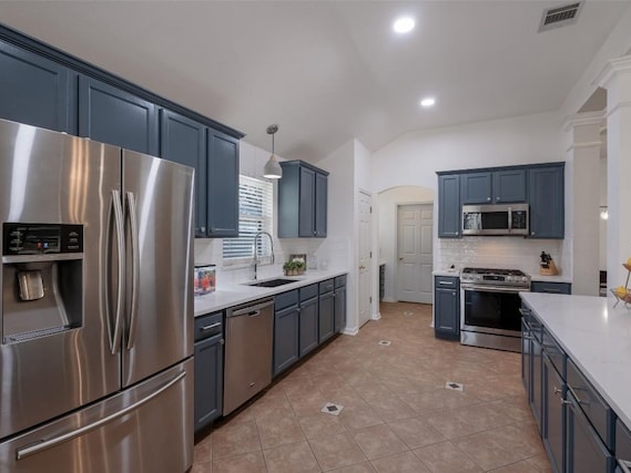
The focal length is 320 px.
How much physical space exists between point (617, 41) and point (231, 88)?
3.20 meters

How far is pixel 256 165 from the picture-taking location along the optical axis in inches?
154

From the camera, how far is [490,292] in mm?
4102

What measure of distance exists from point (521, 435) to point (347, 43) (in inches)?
135

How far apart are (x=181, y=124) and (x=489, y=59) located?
9.85ft

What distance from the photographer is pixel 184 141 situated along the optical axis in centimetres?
246

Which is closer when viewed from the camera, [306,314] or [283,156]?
[306,314]

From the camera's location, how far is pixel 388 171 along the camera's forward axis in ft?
17.7

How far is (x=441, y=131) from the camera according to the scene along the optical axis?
5.06m

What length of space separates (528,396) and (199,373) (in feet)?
8.15

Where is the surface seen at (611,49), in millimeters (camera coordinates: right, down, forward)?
(2509, -1588, 2730)

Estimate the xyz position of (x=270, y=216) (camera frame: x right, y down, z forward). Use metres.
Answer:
(-0.59, -0.26, 4.22)

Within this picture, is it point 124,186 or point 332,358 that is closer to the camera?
point 124,186

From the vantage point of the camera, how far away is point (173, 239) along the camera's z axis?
1.77 metres

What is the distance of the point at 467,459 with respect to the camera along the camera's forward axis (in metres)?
2.06

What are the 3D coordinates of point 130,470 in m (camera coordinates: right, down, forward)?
(-0.86, 1.09, 1.52)

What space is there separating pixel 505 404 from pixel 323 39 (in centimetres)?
345

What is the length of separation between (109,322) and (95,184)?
603mm

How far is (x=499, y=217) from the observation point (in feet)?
14.4

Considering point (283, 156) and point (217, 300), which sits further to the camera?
point (283, 156)

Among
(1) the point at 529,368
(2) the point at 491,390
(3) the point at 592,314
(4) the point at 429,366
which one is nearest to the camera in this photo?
(3) the point at 592,314

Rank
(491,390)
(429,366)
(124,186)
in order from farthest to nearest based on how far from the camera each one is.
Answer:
(429,366), (491,390), (124,186)

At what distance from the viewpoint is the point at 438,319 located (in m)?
4.47
